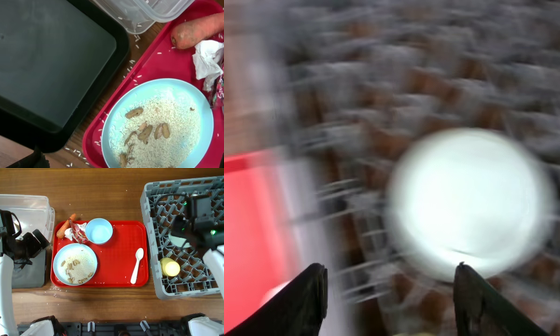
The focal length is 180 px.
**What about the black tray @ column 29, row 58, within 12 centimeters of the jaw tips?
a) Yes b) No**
b)

